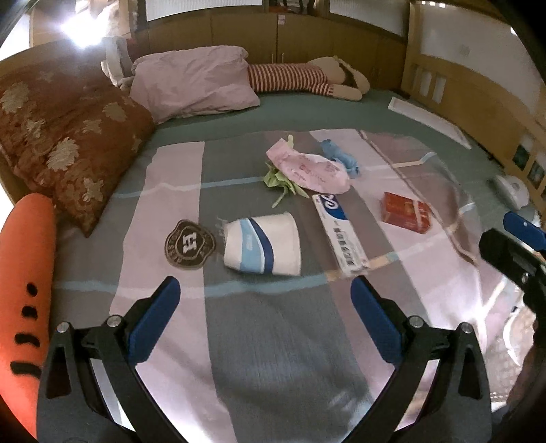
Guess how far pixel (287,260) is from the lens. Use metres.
0.227 metres

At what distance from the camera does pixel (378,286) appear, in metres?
0.233 metres

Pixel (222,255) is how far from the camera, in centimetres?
26.9 centimetres

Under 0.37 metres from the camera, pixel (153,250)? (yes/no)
yes

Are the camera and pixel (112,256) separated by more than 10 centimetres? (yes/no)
yes

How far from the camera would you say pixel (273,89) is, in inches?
32.0 inches

